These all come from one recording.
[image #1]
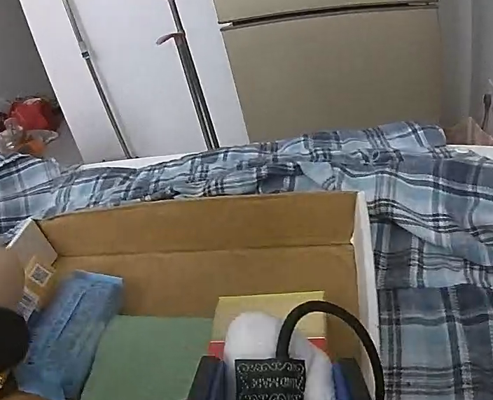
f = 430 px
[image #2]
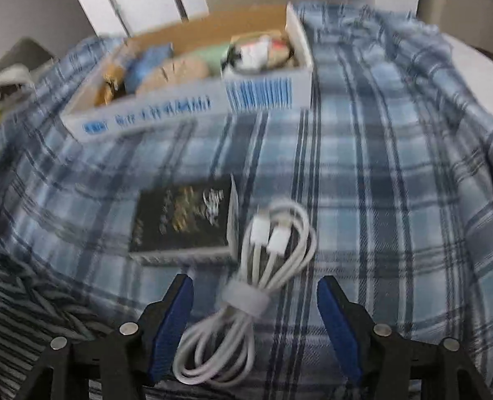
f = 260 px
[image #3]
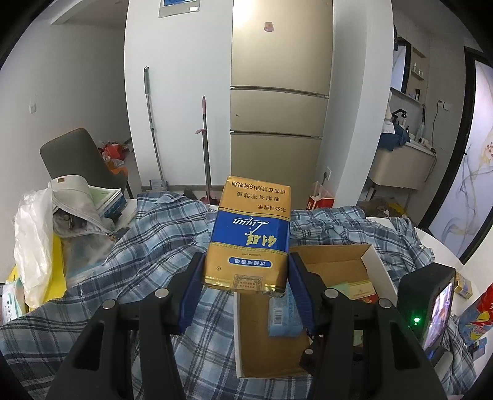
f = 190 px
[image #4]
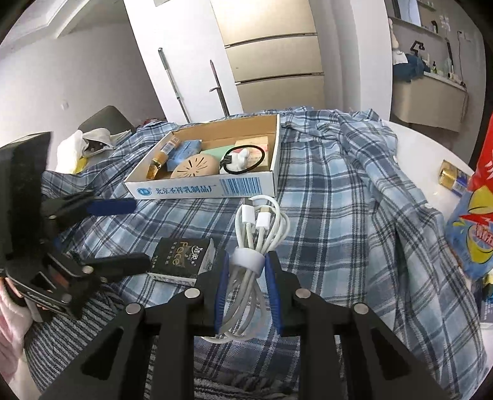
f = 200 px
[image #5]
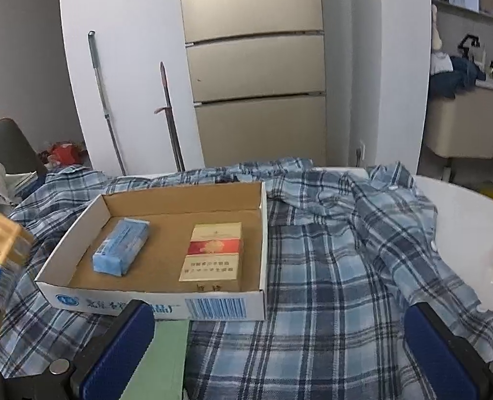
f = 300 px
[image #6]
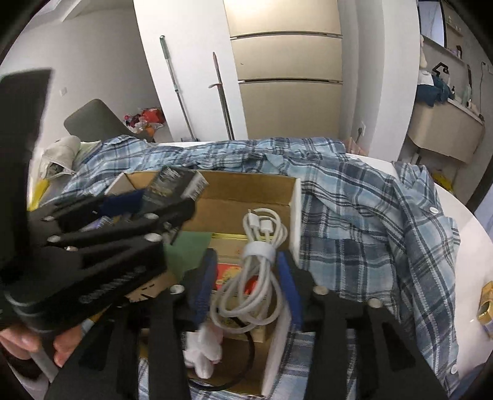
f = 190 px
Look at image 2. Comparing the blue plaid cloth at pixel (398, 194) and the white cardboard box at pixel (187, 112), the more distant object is the white cardboard box.
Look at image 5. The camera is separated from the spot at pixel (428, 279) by 21 centimeters.
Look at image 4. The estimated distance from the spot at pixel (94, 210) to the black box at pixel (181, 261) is 11 centimeters.
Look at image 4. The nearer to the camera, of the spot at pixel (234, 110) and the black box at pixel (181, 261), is the black box at pixel (181, 261).
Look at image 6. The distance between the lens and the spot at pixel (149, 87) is 250 centimeters.
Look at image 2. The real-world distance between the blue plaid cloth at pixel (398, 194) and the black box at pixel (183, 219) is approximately 13 centimeters.
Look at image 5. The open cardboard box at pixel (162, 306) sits 24 centimeters from the camera.
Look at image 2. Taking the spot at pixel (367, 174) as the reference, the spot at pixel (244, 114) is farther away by 5 centimeters.
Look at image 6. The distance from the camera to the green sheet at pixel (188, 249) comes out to 17 centimeters.
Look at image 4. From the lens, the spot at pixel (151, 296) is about 17 centimeters away.
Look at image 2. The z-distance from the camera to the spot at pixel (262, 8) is 26 centimeters.
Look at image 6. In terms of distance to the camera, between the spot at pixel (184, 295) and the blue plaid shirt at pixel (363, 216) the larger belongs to the blue plaid shirt at pixel (363, 216).
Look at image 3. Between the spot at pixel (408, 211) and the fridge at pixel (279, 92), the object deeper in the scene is the spot at pixel (408, 211).
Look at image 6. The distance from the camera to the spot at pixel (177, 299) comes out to 7 centimeters.
